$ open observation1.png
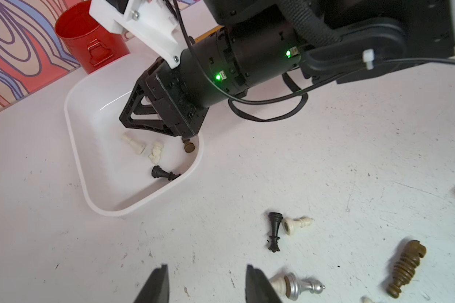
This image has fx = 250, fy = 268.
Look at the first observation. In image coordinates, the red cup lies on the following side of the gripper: left.
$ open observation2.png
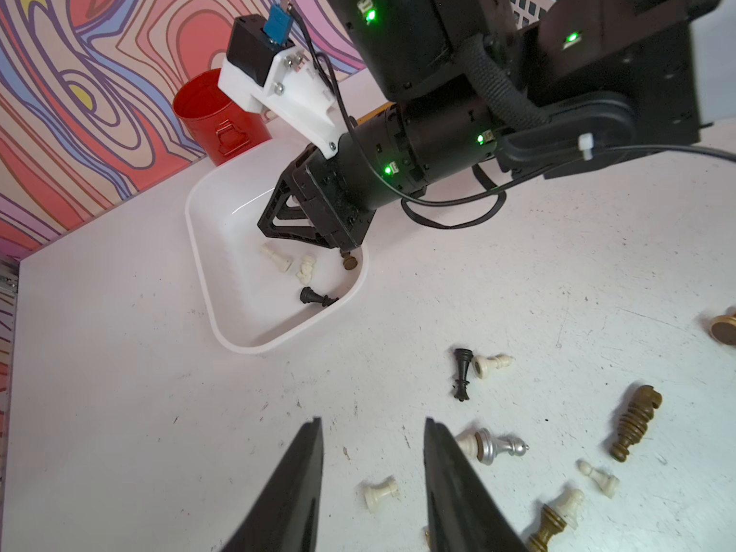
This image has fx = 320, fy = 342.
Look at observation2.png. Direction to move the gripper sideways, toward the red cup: left.
